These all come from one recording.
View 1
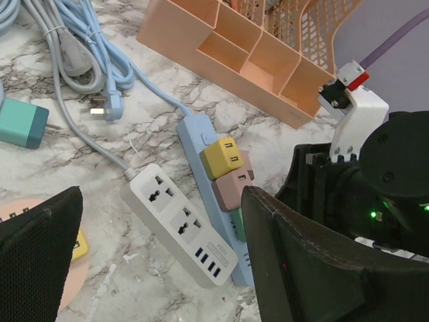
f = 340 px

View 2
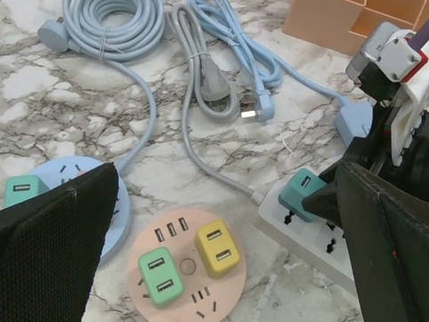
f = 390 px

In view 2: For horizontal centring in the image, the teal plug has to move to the right.
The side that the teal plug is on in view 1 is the left.
